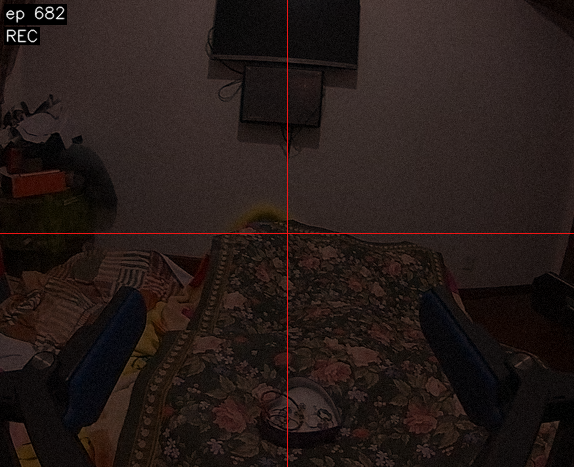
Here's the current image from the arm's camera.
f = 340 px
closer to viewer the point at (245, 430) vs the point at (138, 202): The point at (245, 430).
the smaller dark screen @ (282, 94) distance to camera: 1.51 m.
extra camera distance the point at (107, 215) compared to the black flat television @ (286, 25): 0.33 m.
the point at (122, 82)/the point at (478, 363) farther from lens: The point at (122, 82).
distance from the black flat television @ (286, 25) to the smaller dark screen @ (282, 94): 0.36 m.
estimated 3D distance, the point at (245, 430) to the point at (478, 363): 0.38 m.
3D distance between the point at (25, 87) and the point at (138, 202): 1.13 m.
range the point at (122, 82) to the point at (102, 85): 0.14 m.
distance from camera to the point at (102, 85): 1.52 m.
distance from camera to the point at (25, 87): 1.48 m.
